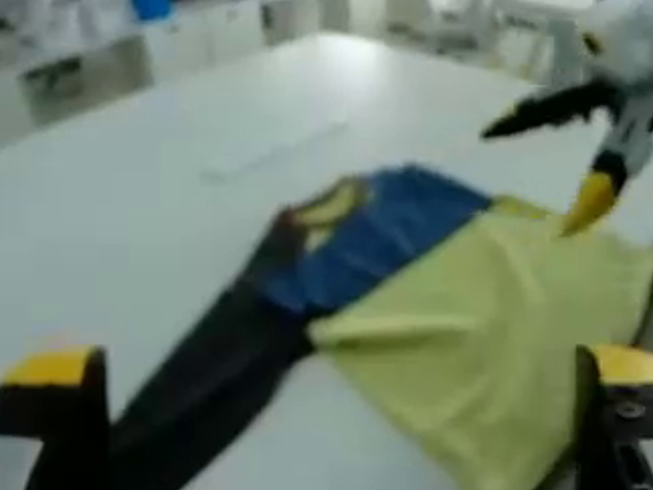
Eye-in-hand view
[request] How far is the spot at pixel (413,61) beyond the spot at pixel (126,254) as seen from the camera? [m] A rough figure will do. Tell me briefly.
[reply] 0.52 m more distance.
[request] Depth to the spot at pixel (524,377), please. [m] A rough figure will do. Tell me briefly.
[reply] Approximately 0.35 m.
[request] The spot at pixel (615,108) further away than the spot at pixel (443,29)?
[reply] nope
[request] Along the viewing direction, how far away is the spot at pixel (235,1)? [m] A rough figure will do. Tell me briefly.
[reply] The spot at pixel (235,1) sits about 2.33 m away.
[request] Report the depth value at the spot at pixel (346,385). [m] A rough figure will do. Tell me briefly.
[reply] I'd estimate 0.37 m.
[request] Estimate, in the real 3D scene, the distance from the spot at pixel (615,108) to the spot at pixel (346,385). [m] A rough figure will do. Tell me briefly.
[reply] I'd say 0.32 m.
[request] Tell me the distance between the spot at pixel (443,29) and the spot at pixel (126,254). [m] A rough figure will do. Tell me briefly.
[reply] Roughly 2.30 m.
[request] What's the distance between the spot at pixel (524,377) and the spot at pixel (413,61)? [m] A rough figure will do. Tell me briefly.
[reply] It comes to 0.93 m.
